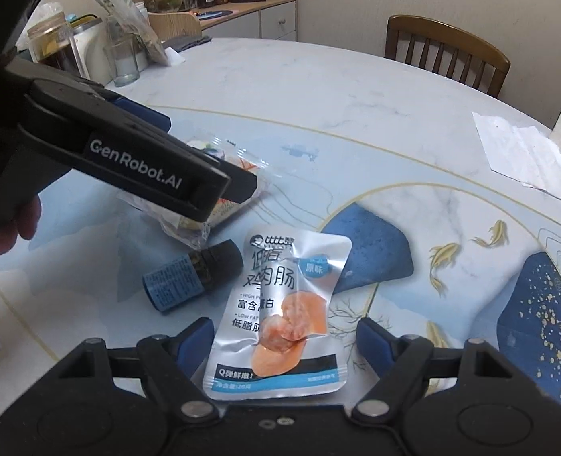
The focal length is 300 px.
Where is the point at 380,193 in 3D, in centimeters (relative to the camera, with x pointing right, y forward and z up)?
(8.1, 23.4, 2.9)

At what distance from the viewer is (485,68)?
0.740 meters

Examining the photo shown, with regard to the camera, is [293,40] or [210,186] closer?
[210,186]

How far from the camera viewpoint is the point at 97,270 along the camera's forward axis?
0.192m

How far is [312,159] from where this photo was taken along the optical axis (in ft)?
0.859

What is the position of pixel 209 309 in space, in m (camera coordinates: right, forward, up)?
(-0.043, 0.173, -0.049)

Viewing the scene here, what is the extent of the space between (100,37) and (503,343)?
2.120 ft

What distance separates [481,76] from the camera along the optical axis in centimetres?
76.9

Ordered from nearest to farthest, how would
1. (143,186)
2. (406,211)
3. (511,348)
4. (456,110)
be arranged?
(143,186) < (511,348) < (406,211) < (456,110)

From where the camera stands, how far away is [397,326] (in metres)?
0.163

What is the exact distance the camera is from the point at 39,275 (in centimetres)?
18.9

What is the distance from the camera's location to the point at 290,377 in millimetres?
128

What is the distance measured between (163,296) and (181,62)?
466 mm

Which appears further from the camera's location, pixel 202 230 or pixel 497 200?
pixel 497 200

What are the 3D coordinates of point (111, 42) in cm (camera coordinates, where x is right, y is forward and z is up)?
(-28.9, 38.1, 32.6)

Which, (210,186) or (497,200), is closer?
(210,186)

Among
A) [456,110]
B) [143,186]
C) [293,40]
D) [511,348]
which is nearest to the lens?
[143,186]

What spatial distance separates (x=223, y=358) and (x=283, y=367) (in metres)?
0.033

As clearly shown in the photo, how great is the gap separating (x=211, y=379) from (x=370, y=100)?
347 millimetres

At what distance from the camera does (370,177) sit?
246 millimetres

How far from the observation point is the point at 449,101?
0.357 metres

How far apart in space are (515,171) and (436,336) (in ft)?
0.793

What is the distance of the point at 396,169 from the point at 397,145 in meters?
0.042
